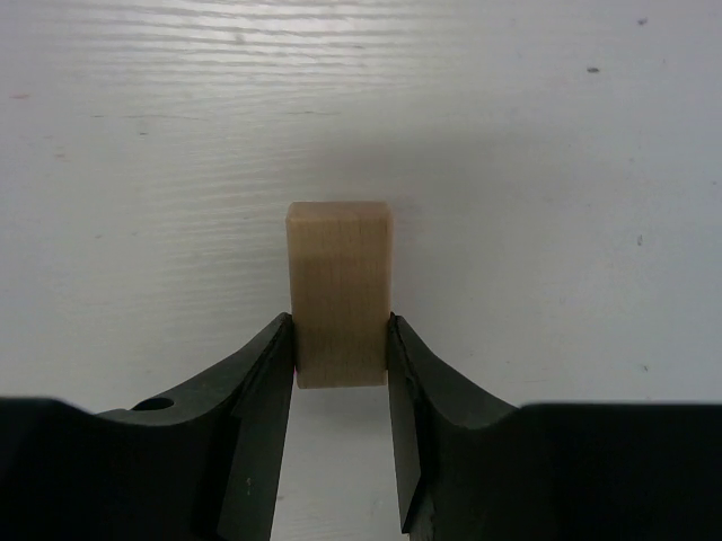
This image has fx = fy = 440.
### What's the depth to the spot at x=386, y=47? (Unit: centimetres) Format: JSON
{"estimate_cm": 15.1}

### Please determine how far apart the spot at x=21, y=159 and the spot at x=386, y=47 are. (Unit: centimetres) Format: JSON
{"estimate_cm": 13.5}

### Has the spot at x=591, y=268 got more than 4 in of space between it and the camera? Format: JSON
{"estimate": true}

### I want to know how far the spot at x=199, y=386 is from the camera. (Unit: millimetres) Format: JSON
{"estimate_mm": 87}

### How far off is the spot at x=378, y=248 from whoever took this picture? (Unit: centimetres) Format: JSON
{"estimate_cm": 13.2}

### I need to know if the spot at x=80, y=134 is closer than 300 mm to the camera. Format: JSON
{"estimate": true}

